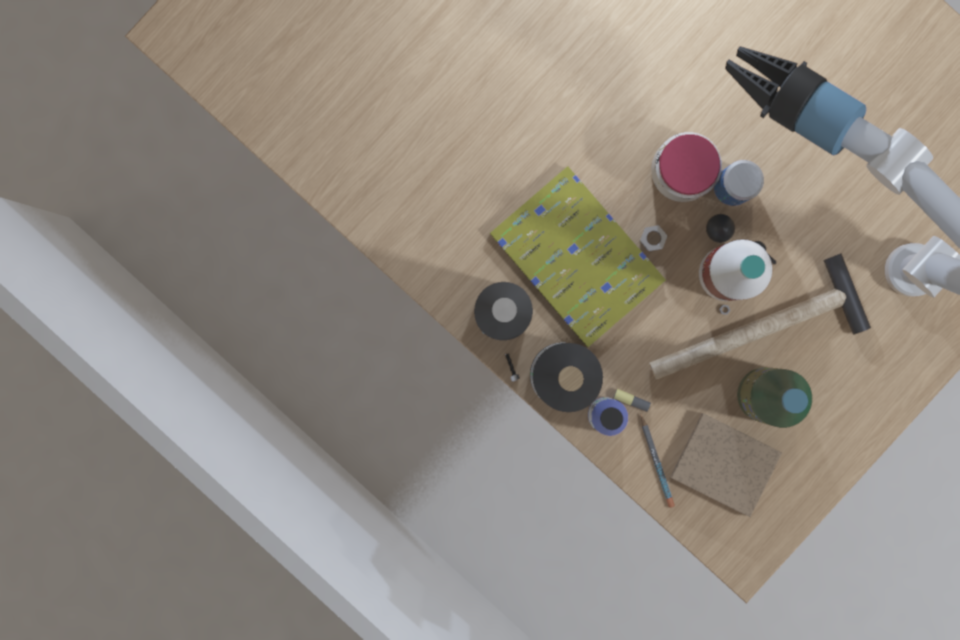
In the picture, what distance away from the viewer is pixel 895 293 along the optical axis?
3.08m

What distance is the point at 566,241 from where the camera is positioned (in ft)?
10.04

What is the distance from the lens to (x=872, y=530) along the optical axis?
379.2 cm

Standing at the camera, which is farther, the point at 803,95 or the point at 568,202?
the point at 568,202

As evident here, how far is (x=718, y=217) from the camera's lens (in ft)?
9.99

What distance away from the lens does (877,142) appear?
270.6cm

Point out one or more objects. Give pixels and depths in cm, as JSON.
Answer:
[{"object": "bottle", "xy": [775, 396], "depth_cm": 284.2}, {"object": "can", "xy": [739, 183], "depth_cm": 294.5}]

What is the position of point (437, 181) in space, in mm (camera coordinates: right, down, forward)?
(-58, -190, 3079)

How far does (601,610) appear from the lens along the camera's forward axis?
149.23 inches

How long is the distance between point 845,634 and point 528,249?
110.8cm

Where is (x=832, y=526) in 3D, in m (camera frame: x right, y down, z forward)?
(0.595, 0.349, 3.792)

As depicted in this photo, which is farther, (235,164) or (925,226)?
(235,164)

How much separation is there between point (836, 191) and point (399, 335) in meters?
0.97

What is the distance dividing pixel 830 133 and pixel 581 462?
1205mm

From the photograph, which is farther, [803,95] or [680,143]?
[680,143]

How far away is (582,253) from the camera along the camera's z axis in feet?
10.04

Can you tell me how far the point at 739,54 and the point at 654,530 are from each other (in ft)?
4.00

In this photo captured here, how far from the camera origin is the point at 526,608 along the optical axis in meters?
3.79
